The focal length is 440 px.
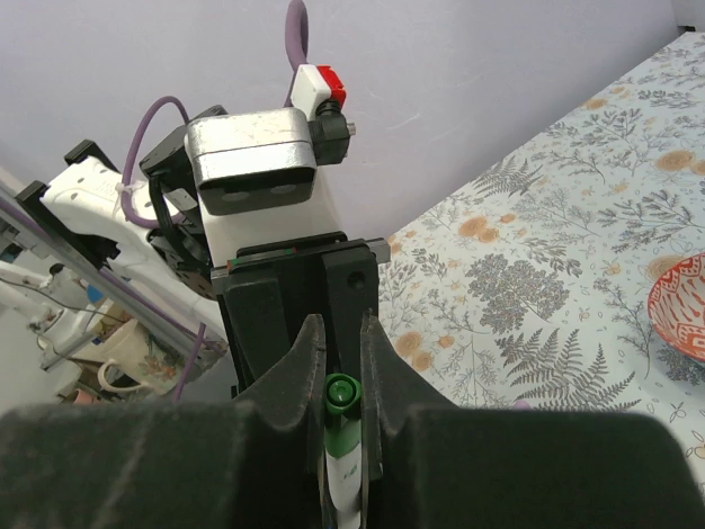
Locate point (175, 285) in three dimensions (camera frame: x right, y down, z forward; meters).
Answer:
(-0.197, 0.023, 0.490)

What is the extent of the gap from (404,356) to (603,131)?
1.500 feet

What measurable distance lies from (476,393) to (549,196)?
1.048 ft

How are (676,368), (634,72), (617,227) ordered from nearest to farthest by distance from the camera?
(676,368), (617,227), (634,72)

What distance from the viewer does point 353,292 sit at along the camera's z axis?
0.595 ft

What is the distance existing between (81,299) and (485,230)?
1082 mm

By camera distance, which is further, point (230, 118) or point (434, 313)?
point (434, 313)

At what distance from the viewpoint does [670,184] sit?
1.721ft

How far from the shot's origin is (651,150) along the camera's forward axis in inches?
22.88

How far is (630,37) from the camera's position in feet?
2.461

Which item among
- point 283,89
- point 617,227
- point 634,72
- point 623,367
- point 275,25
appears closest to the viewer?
point 623,367

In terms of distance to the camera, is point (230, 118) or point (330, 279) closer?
point (230, 118)

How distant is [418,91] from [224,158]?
643 mm

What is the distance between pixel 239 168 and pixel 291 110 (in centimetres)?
2.8

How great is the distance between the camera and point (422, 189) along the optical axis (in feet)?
2.647

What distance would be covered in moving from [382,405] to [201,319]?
47.1 centimetres

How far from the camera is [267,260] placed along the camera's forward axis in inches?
7.12

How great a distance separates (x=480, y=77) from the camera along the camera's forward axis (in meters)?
0.731

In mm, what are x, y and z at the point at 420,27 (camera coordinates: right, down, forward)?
(104, -362, 676)

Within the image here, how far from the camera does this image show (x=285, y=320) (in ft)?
0.623

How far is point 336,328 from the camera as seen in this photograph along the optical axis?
0.602 feet

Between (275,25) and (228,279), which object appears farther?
(275,25)

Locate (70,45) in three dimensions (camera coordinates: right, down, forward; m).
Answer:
(-0.381, -0.296, 0.593)
